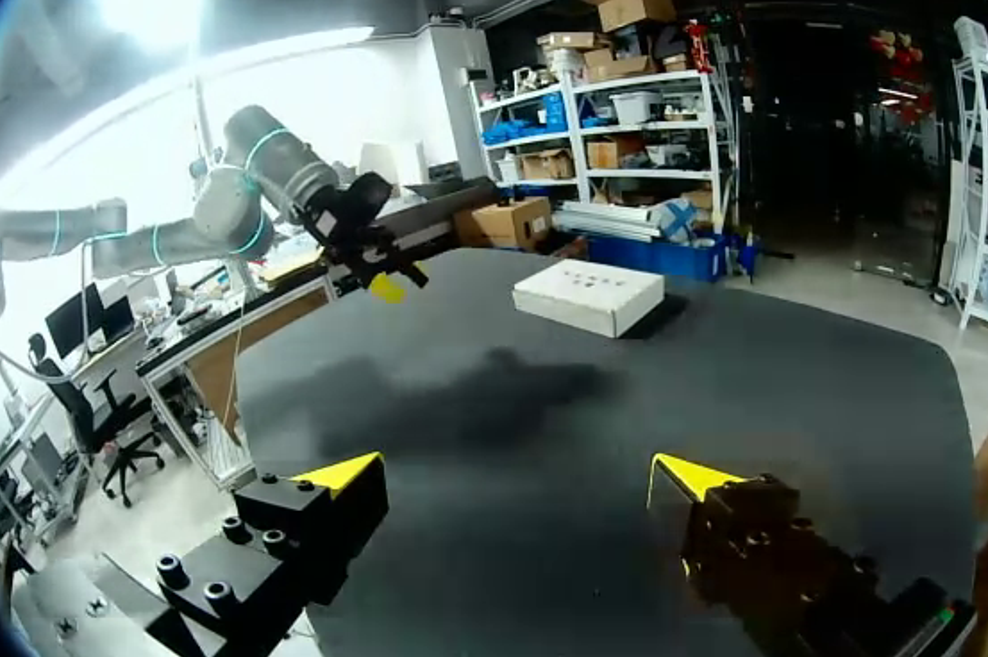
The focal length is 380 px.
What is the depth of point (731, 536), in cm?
6.1
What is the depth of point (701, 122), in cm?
207.0
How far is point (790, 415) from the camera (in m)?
0.303
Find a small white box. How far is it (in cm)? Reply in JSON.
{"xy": [588, 295], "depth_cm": 55.1}
